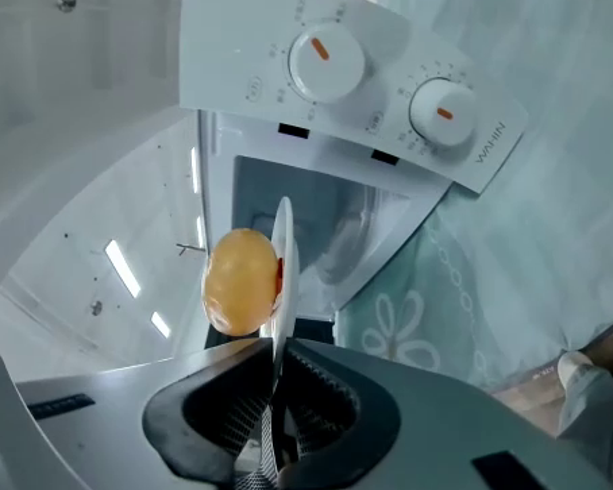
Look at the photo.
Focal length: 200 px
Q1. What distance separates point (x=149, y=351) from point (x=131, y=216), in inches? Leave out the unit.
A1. 133.6

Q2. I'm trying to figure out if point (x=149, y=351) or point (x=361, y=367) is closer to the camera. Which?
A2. point (x=361, y=367)

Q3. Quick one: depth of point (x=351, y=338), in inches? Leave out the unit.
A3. 14.0

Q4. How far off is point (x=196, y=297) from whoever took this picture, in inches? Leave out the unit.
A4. 206.0

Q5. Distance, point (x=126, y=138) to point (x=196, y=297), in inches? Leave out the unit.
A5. 198.6

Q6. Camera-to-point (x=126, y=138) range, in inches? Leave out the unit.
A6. 44.2

